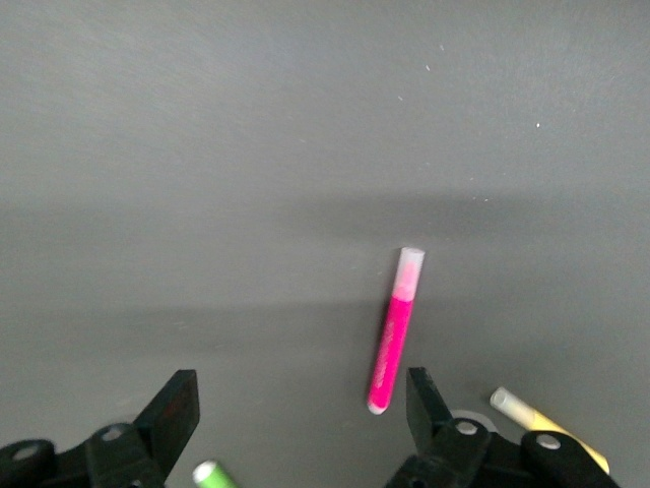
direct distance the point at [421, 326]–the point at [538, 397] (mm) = 122
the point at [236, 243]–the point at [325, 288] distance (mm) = 71
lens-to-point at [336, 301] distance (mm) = 288
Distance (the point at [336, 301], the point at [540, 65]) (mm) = 205
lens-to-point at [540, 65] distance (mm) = 247
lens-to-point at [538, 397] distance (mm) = 321
